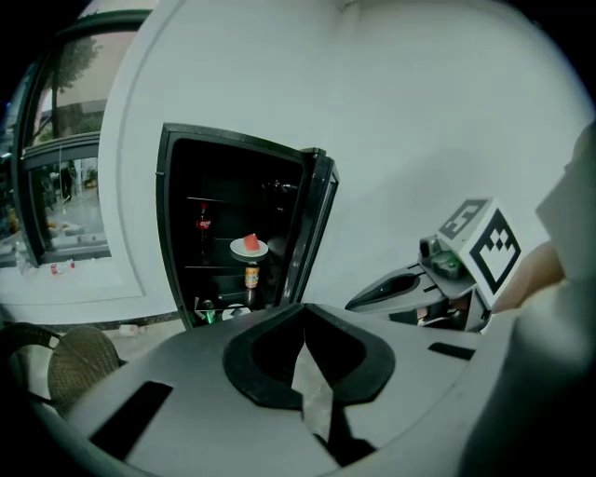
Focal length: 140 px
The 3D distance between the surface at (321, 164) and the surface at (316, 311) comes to 0.33 metres.
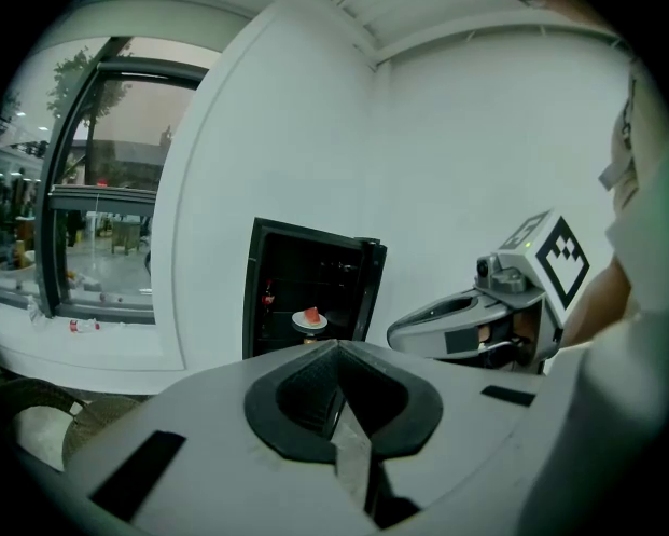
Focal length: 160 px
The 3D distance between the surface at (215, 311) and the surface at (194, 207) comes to 0.47 metres.
